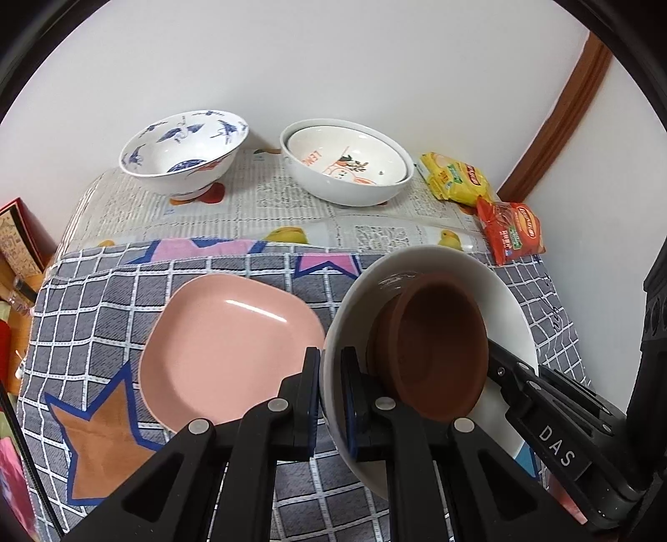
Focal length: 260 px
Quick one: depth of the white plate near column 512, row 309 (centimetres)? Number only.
12.0
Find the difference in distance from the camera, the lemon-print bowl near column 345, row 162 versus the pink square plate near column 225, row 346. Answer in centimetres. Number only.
18.2
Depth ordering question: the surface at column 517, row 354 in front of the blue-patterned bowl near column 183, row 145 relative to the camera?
Yes.
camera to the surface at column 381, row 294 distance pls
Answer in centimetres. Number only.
11.4
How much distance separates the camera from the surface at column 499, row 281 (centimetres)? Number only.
12.0
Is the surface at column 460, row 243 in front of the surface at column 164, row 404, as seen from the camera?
No.
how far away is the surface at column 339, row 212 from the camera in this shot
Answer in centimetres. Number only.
34.1
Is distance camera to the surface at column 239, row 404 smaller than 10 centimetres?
No.
